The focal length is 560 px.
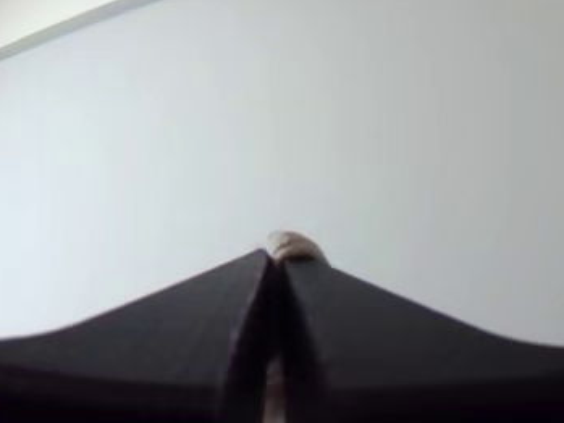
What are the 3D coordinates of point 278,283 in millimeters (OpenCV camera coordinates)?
(-1, 12, 95)

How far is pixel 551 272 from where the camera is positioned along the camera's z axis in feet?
2.008

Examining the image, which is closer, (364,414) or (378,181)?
(364,414)

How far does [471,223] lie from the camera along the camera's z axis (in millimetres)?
663

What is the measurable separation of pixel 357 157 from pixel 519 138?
0.216 m

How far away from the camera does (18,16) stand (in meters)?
1.113

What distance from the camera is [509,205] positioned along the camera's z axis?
64.4 centimetres

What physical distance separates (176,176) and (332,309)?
81.0 centimetres

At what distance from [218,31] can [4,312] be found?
693mm

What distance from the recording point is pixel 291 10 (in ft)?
2.663

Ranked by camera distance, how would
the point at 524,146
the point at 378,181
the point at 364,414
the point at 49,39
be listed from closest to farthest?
the point at 364,414 < the point at 524,146 < the point at 378,181 < the point at 49,39

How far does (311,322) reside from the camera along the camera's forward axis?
6.6cm

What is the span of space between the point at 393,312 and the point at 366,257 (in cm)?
65.6

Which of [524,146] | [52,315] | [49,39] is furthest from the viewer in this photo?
[49,39]

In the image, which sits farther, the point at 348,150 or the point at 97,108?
the point at 97,108

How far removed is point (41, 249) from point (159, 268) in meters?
0.288

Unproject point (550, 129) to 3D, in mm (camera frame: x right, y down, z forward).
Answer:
(334, -92, 629)

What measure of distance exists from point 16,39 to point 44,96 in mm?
197

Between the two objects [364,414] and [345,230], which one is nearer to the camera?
[364,414]

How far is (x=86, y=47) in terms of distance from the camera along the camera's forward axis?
1.003 meters

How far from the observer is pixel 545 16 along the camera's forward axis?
2.107 ft

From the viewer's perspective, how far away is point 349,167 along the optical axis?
74.0 centimetres

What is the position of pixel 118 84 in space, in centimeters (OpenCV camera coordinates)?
(-29.3, -22.2, 94.6)
